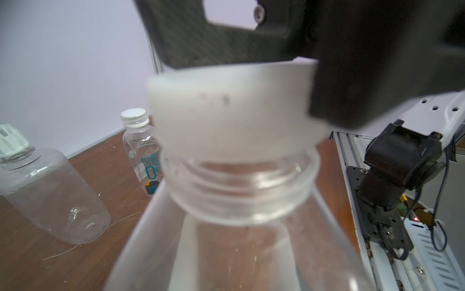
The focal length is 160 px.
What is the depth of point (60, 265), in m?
0.242
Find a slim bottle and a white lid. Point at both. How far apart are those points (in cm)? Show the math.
Slim bottle: pixel (143, 148), depth: about 28.1 cm
White lid: pixel (134, 117), depth: about 25.8 cm
Offset in the image plane: about 4.4 cm
Depth offset = 28.1 - 25.8 = 2.3 cm
Distance = sqrt(offset in the image plane^2 + depth offset^2) = sqrt(4.4^2 + 2.3^2) = 5.0 cm
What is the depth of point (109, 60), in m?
0.492
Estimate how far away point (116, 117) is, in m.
0.555
